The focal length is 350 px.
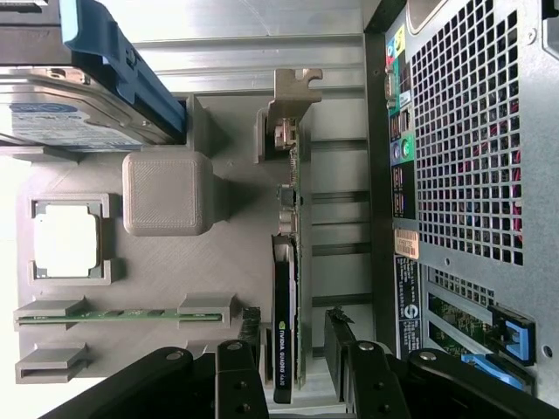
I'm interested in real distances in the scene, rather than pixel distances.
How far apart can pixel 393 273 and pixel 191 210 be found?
0.594 feet

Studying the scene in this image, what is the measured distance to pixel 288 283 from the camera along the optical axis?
0.598 ft

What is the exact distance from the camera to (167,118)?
0.19 metres

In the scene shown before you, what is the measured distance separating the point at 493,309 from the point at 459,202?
0.167 feet

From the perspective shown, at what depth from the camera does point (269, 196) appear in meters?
0.26

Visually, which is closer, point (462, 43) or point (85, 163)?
point (462, 43)

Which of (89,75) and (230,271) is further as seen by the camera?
(230,271)

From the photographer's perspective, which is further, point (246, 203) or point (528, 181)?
point (246, 203)

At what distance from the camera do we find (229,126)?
0.26 metres

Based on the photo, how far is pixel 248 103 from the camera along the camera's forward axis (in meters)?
0.26

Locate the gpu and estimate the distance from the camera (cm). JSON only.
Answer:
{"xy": [286, 340], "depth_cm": 18.5}

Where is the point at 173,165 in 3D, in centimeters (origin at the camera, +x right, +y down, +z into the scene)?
(-3.5, -1.6, 11.6)

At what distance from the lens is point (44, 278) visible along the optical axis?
0.789 feet

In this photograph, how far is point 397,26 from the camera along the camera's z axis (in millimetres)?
223

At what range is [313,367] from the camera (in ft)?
0.87

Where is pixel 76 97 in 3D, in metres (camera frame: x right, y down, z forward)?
(-0.075, -0.043, 0.126)

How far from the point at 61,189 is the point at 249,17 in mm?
191

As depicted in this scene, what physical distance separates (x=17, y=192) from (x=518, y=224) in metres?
0.31
